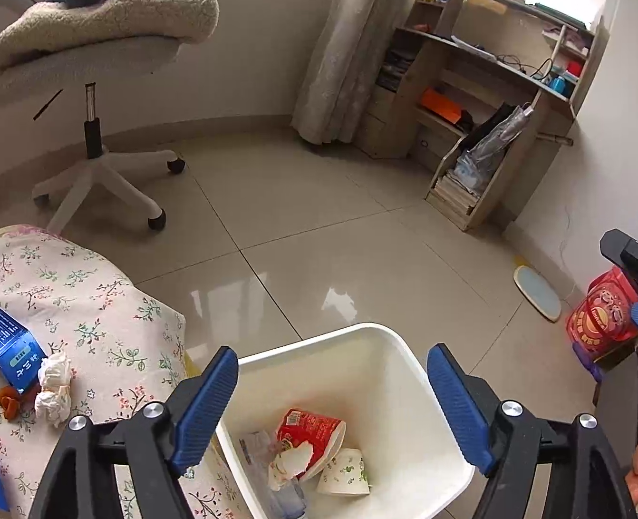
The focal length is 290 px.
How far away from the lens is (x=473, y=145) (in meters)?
1.008

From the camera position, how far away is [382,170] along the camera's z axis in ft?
4.458

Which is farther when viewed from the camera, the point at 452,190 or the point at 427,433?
the point at 452,190

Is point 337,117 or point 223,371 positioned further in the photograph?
point 337,117

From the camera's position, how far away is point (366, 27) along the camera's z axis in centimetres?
91.3

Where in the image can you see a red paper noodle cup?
(313, 433)

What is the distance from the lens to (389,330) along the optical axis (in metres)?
0.328

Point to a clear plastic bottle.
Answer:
(287,497)

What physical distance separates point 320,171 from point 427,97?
28.60 inches

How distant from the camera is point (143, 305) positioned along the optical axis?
28.6cm

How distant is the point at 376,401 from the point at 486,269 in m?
0.840

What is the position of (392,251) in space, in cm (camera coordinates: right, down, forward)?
(23.2, -2.5, 90.3)

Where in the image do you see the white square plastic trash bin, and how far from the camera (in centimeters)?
[439, 435], 26.8 centimeters

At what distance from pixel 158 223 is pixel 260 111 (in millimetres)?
857

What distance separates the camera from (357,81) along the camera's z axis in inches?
44.86

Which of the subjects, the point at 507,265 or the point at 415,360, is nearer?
the point at 415,360

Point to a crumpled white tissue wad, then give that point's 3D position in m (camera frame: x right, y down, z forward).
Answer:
[292,462], at (-0.040, 0.275, 0.330)

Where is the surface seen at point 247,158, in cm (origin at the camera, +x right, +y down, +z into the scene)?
(-29.0, -40.9, 111.1)

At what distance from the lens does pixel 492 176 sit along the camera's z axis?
979mm

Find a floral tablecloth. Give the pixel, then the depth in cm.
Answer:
[101,301], 26.1 cm

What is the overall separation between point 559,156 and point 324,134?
42.21 inches

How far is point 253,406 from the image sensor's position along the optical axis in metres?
0.329
